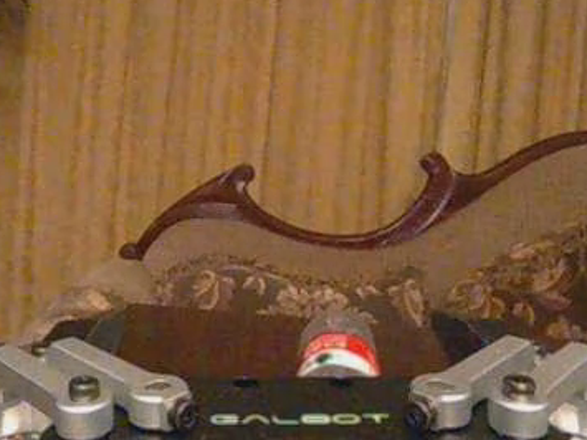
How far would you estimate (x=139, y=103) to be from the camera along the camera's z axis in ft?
7.660

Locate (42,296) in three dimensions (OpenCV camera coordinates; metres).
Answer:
(-0.946, 0.289, 2.406)

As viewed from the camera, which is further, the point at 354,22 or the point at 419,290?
the point at 354,22

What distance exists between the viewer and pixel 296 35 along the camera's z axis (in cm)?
232.7

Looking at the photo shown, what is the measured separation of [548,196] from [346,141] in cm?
77.4

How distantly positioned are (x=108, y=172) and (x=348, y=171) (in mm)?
893

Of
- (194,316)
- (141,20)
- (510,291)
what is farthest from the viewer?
(141,20)

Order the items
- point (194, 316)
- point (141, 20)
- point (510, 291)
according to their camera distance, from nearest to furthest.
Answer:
1. point (194, 316)
2. point (510, 291)
3. point (141, 20)

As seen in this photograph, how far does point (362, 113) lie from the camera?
94.16 inches

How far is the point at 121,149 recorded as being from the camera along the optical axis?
2.362 meters

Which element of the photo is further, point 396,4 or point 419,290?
point 396,4

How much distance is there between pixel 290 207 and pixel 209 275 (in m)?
0.846

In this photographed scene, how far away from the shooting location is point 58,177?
7.729 feet

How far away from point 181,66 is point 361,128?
2.292ft

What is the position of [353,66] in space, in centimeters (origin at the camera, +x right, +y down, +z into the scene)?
(21.6, -56.0, 236.0)

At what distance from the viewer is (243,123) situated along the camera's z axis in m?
2.367

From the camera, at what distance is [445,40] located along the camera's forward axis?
2355 mm

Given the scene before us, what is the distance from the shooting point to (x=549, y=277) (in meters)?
1.690

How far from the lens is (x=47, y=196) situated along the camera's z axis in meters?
2.361

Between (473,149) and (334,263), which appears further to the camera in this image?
(473,149)

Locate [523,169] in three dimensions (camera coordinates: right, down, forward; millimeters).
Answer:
(663, -149, 1924)

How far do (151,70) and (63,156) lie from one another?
45.7 cm

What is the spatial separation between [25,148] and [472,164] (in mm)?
1638
